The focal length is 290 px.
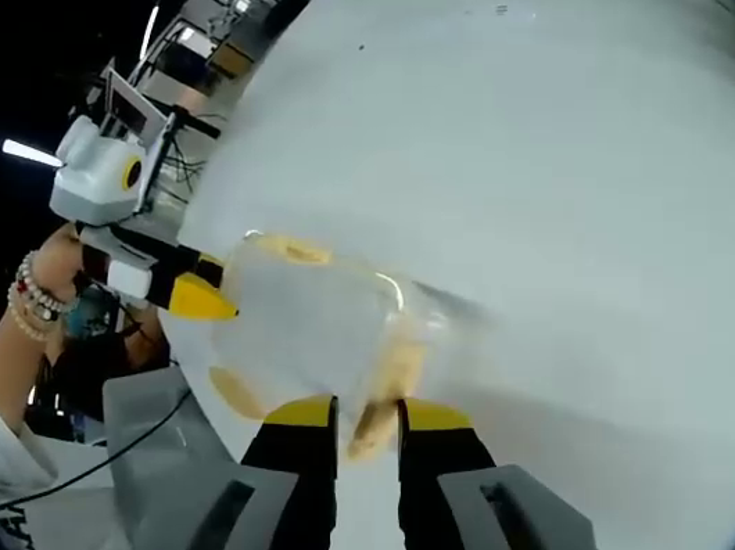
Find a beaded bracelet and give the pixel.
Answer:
[33,297]

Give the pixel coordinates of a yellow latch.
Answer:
(387, 384)

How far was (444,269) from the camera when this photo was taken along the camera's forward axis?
0.193 metres

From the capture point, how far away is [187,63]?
11.254 ft

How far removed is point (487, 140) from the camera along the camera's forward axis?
7.58 inches

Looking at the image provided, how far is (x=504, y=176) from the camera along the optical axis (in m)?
0.179

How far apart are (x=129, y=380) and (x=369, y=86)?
0.608m

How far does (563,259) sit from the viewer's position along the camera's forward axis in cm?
14.5

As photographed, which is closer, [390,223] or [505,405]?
[505,405]

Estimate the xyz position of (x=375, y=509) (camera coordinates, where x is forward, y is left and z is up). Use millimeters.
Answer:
(172, -7, -179)

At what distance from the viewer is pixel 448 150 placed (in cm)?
21.2

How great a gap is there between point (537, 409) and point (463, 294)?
0.086 m

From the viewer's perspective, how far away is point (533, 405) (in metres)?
0.136

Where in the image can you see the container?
(311, 329)

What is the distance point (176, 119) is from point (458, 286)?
2.511 ft

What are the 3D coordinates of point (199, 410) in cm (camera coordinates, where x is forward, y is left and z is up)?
(39.7, 28.2, -23.0)

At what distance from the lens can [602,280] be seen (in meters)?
0.127

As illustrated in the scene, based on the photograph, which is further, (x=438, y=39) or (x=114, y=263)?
(x=438, y=39)

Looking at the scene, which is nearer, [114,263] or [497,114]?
[114,263]

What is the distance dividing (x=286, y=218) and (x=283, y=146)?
0.137 meters
